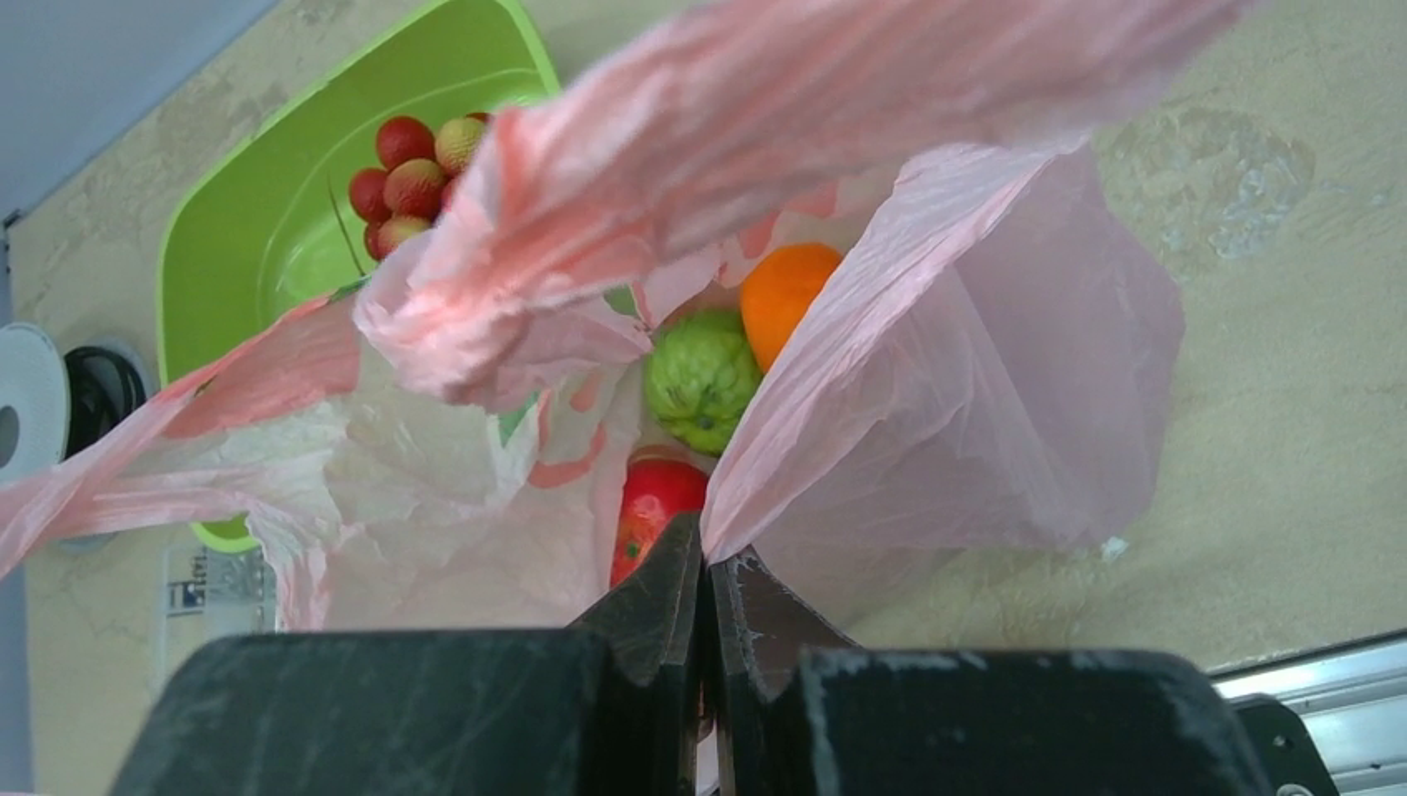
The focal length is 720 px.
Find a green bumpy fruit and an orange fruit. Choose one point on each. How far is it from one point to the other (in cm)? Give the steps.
Green bumpy fruit: pixel (701, 365), depth ≈ 34.4 cm
Orange fruit: pixel (783, 286), depth ≈ 32.5 cm
Offset in the image plane ≈ 5.1 cm
Depth offset = 34.4 - 32.5 = 1.9 cm
Straight-line distance = √(offset in the image plane² + depth offset²) = √(5.1² + 1.9²) = 5.4 cm
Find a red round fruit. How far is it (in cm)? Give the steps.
Pixel: (369, 181)
Opposite edges: (366, 168), (371, 221)
Span in pixels = √((371 - 366)² + (221 - 168)²) = 53 px
Physical span ≈ 3.3 cm
Depth = focal length × physical span / span in pixels = 720 × 3.3 / 53 = 44.8 cm
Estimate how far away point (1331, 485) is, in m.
0.29
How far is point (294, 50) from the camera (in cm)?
62.0
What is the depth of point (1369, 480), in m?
0.29
